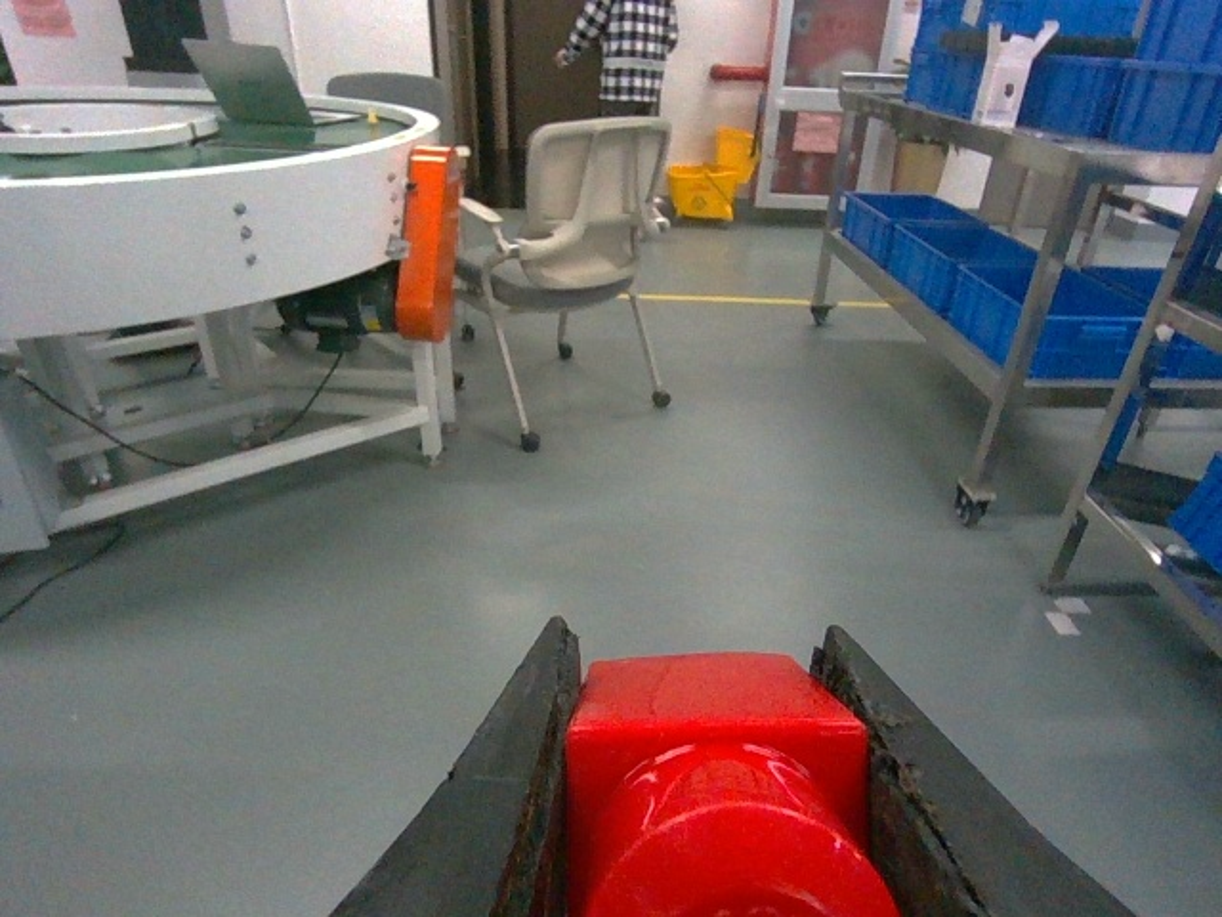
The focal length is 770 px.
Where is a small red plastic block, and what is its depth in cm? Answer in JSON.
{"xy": [715, 782], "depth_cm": 7.1}
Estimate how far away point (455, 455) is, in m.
2.16
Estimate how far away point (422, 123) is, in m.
1.96
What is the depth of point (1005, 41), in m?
1.92
